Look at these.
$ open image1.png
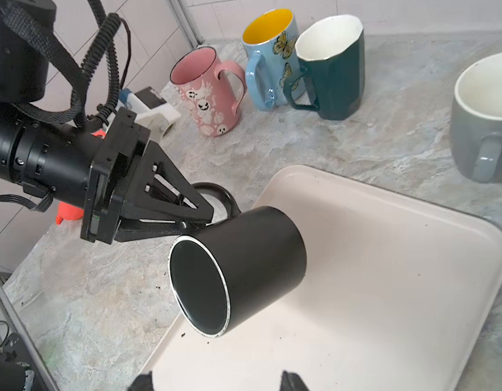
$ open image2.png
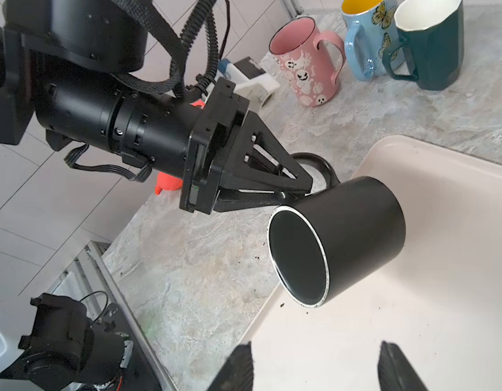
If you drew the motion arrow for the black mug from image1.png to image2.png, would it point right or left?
Right.

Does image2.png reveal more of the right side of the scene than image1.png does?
No.

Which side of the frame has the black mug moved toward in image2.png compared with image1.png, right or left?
Right.

